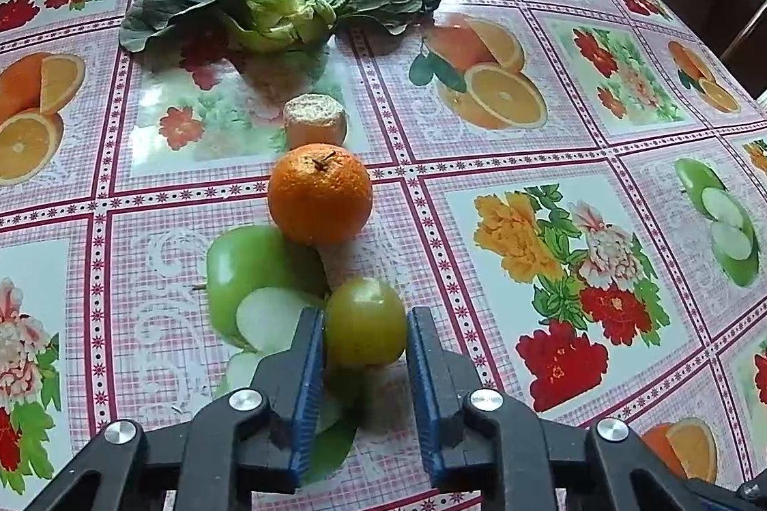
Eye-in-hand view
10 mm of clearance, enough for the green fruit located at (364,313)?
No
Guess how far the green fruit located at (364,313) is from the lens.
Approx. 112 mm
